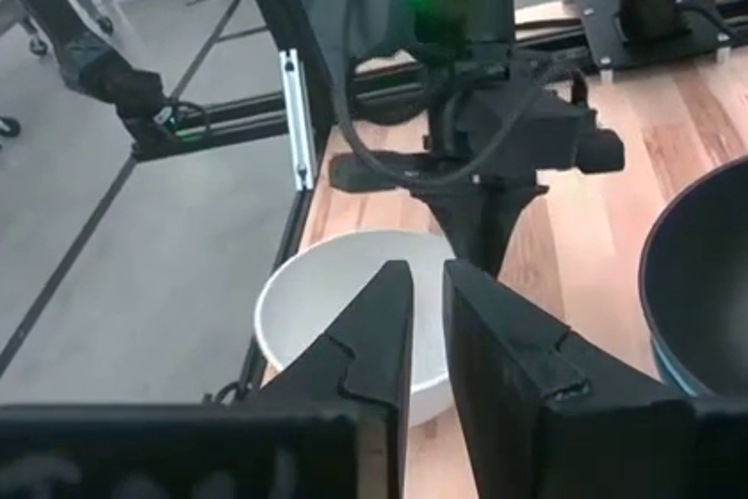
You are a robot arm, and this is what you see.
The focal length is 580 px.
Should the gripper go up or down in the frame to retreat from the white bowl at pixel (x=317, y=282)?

up

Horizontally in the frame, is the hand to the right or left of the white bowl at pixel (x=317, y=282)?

right

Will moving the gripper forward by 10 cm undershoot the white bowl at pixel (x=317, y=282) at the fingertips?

yep

